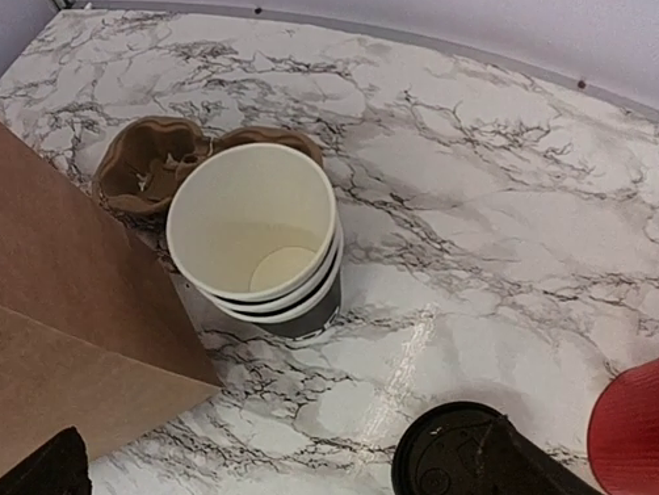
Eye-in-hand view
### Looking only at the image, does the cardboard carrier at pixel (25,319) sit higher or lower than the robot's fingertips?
higher

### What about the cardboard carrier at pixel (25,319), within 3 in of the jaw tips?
no

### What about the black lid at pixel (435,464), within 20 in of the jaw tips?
yes

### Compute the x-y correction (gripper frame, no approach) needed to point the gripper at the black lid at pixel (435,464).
right: 3.7 in / down: 5.8 in

